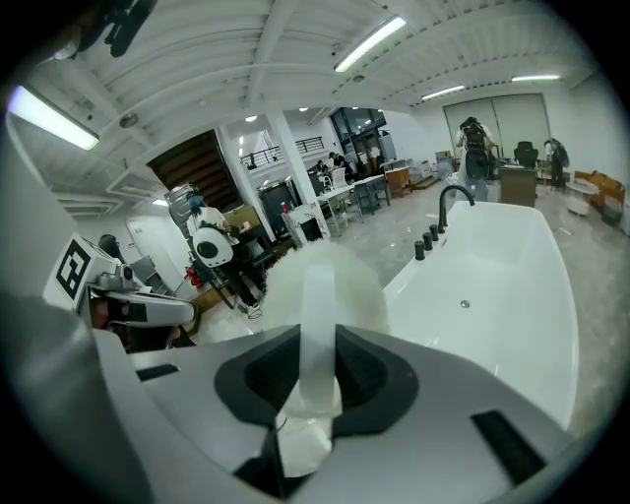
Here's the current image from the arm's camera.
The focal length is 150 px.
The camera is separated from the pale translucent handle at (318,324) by 0.09 meters.
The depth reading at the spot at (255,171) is 6.26 meters.
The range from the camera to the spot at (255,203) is 2.39 meters.
